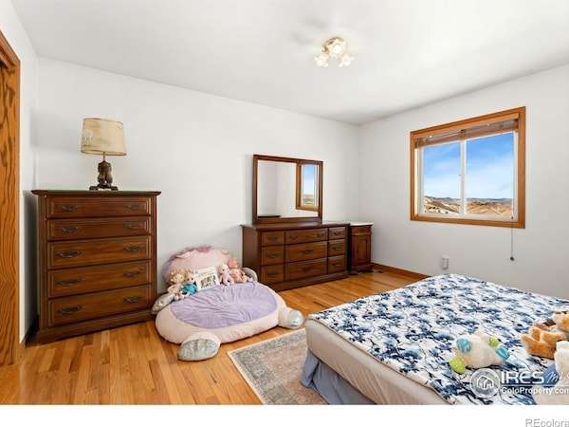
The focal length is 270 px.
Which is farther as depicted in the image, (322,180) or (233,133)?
(322,180)

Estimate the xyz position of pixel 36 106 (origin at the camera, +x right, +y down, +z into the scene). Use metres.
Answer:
(-2.32, -1.00, 2.50)

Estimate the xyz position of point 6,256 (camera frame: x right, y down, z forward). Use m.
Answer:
(-1.92, 0.30, 1.84)

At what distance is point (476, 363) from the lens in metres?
1.12

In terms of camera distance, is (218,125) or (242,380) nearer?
(242,380)

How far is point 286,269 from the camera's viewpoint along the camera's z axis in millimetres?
3563

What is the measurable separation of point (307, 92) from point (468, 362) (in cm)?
316

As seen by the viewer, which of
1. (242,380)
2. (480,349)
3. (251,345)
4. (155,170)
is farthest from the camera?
(155,170)

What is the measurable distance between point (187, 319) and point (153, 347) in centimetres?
31

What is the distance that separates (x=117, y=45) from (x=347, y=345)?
296cm

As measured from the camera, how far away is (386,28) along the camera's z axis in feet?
7.01

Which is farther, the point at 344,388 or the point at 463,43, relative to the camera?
the point at 463,43

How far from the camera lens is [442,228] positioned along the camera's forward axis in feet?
12.4

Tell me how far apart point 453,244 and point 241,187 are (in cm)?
298

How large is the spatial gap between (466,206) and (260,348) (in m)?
3.25

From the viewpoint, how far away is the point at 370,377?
4.02ft

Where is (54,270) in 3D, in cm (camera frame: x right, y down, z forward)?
(-187, 47, 218)

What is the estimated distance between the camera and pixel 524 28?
214cm

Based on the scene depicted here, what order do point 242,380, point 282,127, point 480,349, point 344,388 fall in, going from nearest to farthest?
point 480,349 < point 344,388 < point 242,380 < point 282,127

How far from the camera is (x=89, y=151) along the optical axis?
2357 mm

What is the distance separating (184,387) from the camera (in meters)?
1.64

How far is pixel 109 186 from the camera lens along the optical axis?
2553 mm

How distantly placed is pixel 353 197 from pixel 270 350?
3.43m
